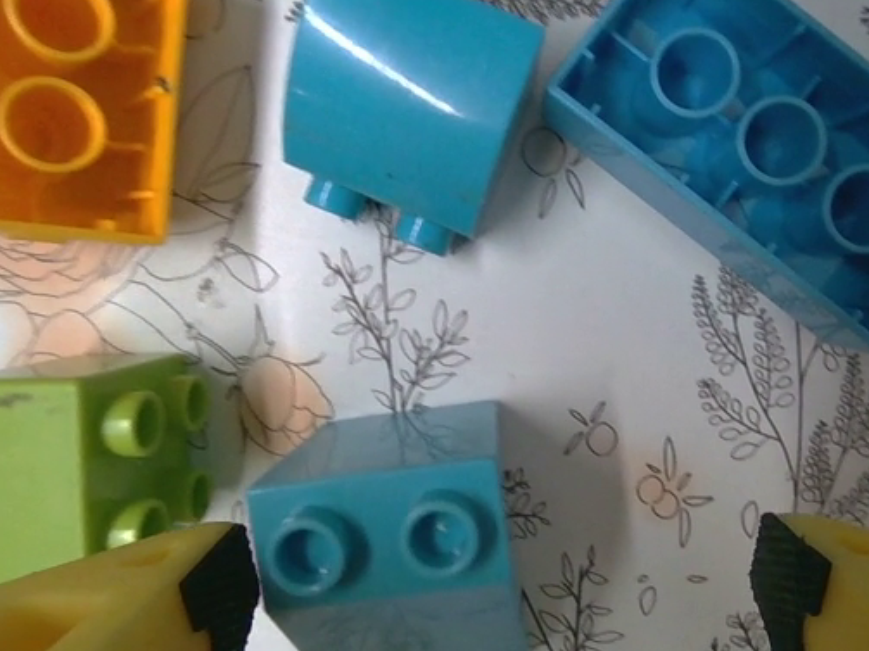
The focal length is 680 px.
The green brick at column 59, row 460 is located 2.4 inches from the end effector's fingertips.
According to the wrist camera, the long blue brick at column 785, row 140 sits relative to the claw's center line at 2.0 inches up.
With respect to the fingers, the small blue brick at column 396, row 572 is located on the left.
Taken left-right from the claw, the orange brick at column 50, row 88 is located 2.5 inches left.
Compared with the fingertips, the long blue brick at column 785, row 140 sits off to the side by 1.7 inches right.
